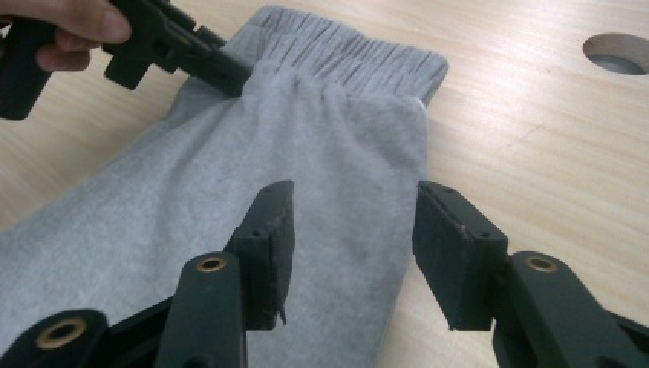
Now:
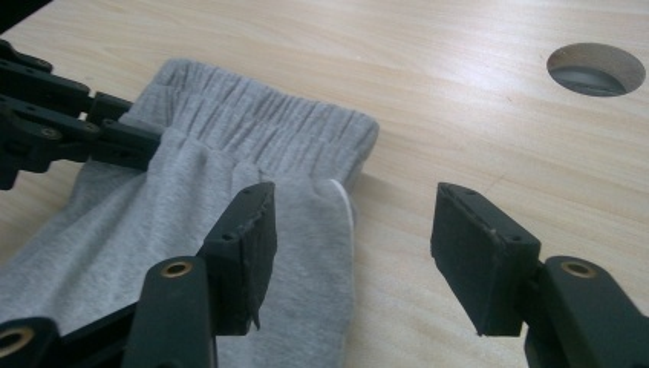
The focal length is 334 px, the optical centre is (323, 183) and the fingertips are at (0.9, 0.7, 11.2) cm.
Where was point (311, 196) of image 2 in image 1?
[399, 104]
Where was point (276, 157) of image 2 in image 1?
[361, 83]
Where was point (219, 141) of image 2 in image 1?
[311, 69]
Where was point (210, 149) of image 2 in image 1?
[303, 75]
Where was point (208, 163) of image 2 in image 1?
[301, 85]
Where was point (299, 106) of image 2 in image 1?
[382, 47]
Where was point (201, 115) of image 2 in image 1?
[294, 49]
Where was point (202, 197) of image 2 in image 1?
[295, 110]
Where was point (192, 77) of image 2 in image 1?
[285, 21]
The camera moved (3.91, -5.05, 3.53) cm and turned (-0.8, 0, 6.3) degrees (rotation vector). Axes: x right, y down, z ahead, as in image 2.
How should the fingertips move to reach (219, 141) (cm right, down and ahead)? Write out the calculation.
Match in image 1: (311, 69)
Lens distortion: small
With the camera's turn undone = (311, 69) rotated by (0.8, 0, -6.3) degrees = (298, 66)
Disparity in x = 298 - 219 = 79 px
Pixels from centre = 298 - 323 = -25 px
Depth = (focal length * move right - pixels from centre * move ahead) / disparity = (334 * 3.91 - (-25) * 3.53) / 79 = (1305.94 - (-88.25)) / 79 = 1394.19 / 79 = 17.6 cm
Right of the camera = (x - centre x) * depth / focal length = (219 - 323) * 17.6 / 334 = -5.5 cm
Down from the camera = (y - centre y) * depth / focal length = (141 - 183) * 17.6 / 334 = -2.2 cm
From the fingertips = (right, down, depth) - fingertips = (-5.5, -2.2, 17.6) - (0.9, 0.7, 11.2) = (-6.4, -2.9, 6.4) cm
Is that point where the fingertips would close? no
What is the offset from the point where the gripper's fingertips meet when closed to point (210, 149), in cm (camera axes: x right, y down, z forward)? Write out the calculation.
Match in image 1: (303, 75)
Lens distortion: small
With the camera's turn undone = (303, 75) rotated by (0.8, 0, -6.3) degrees = (291, 73)
Disparity in x = 291 - 210 = 81 px
Pixels from centre = 291 - 323 = -32 px
Depth = (focal length * move right - pixels from centre * move ahead) / disparity = (334 * 3.91 - (-32) * 3.53) / 81 = (1305.94 - (-112.96)) / 81 = 1418.9 / 81 = 17.5 cm
Right of the camera = (x - centre x) * depth / focal length = (210 - 323) * 17.5 / 334 = -5.9 cm
Down from the camera = (y - centre y) * depth / focal length = (149 - 183) * 17.5 / 334 = -1.8 cm
From the fingertips = (right, down, depth) - fingertips = (-5.9, -1.8, 17.5) - (0.9, 0.7, 11.2) = (-6.8, -2.5, 6.3) cm
Is that point where the fingertips would close? no
